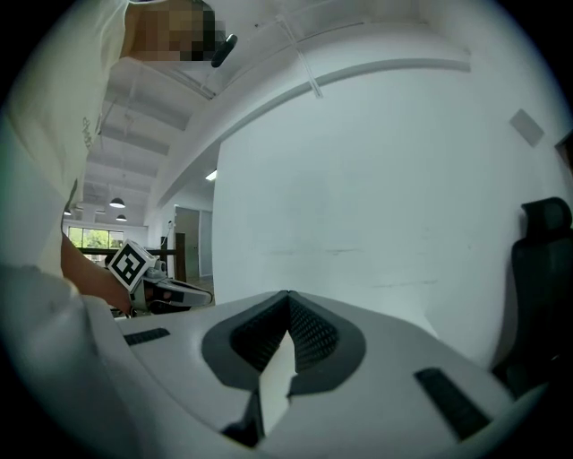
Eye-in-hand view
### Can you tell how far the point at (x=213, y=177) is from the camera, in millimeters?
3107 millimeters.

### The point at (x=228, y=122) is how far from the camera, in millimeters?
1029 millimeters.

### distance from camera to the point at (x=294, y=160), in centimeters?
69.2 centimeters.

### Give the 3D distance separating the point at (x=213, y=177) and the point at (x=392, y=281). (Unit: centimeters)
382.9 centimeters.

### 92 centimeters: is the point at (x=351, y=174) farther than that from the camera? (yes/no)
No.

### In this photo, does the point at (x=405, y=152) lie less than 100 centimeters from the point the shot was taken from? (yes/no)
Yes.

